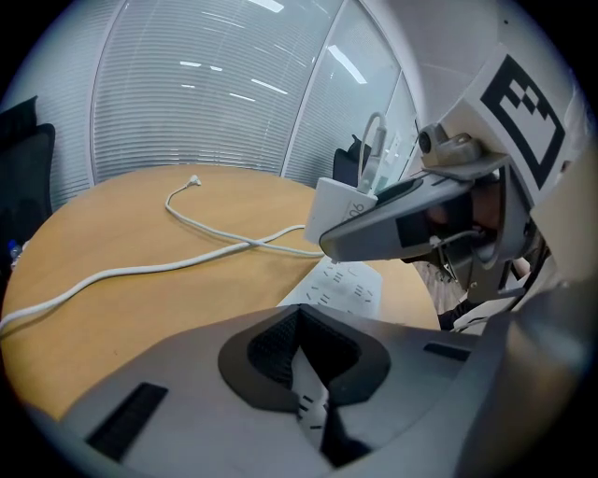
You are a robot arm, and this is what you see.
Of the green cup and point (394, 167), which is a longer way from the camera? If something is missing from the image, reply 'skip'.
skip
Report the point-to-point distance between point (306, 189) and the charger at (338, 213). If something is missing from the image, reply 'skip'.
My estimate is 22.7 inches.
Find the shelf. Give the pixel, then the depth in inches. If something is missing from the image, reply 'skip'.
skip
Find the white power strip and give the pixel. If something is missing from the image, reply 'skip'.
(344, 283)
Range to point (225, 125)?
It's roughly 21.0 inches from the lens.
